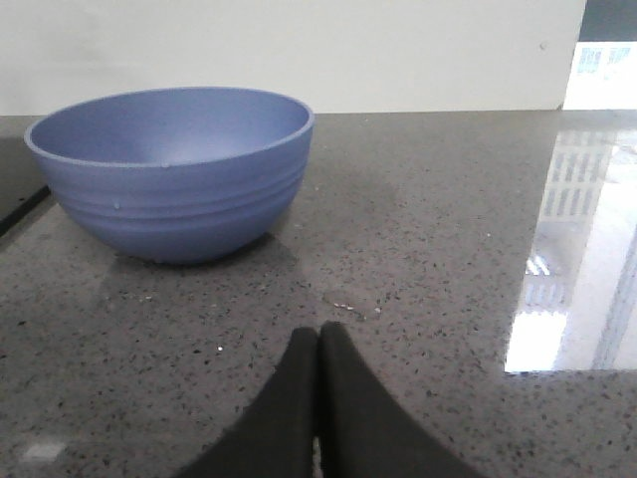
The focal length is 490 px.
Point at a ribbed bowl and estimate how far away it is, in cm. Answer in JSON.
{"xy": [175, 174], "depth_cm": 19.8}
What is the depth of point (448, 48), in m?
0.535
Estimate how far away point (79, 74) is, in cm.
53.0
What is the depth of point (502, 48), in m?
0.539
